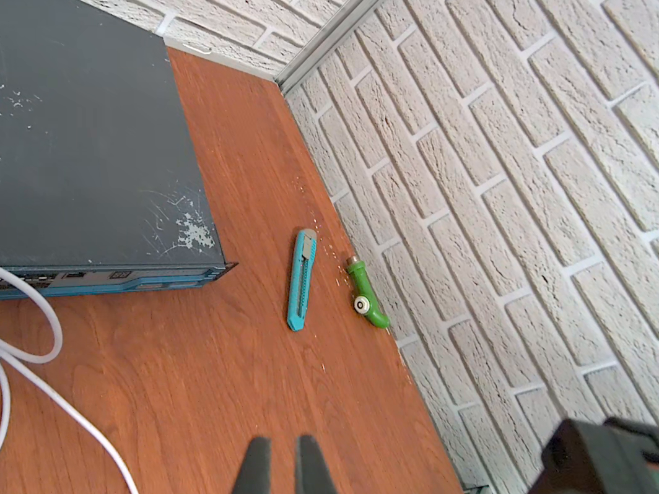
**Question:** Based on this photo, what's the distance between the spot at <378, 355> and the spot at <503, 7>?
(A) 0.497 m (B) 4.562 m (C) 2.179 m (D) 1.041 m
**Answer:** (A) 0.497 m

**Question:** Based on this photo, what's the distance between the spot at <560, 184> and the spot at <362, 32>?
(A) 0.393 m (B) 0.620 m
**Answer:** (A) 0.393 m

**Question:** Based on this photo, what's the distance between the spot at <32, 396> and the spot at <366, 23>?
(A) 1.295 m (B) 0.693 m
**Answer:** (B) 0.693 m

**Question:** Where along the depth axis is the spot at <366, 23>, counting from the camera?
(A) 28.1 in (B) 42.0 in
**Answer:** (A) 28.1 in

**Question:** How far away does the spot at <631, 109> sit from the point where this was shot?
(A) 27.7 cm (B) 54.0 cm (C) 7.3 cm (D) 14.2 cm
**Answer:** (B) 54.0 cm

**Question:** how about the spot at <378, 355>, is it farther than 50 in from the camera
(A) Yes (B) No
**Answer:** (B) No

